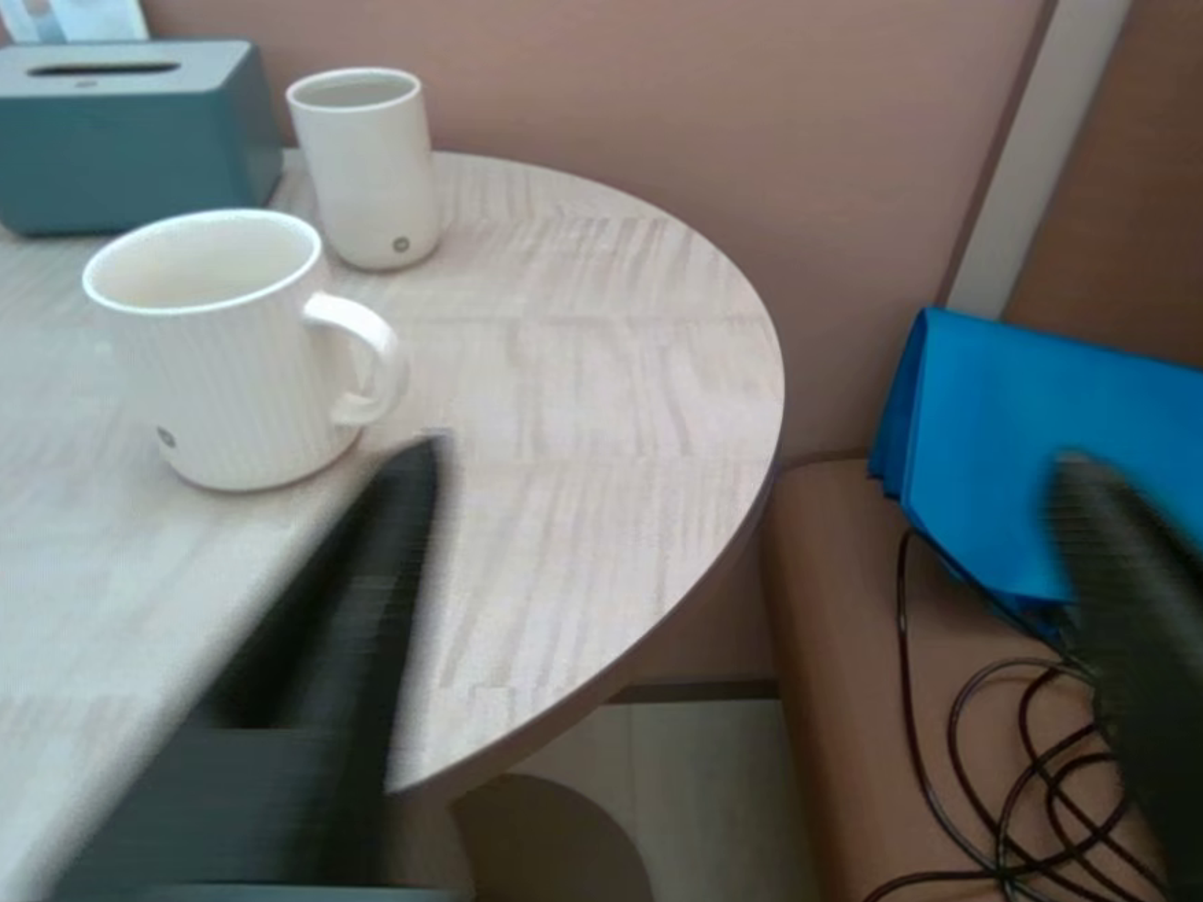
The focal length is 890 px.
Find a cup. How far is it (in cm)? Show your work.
Pixel: (235, 357)
Endpoints: (167, 218), (326, 467)
Size in pixels = √((326 − 167)² + (467 − 218)²) = 295 px
Real size ≈ 12.8 cm
Depth = focal length × real size ÷ size in pixels = 890 × 12.8 ÷ 295 = 38.6 cm
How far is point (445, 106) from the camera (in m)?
0.705
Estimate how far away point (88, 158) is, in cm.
54.3
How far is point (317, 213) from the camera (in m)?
0.589
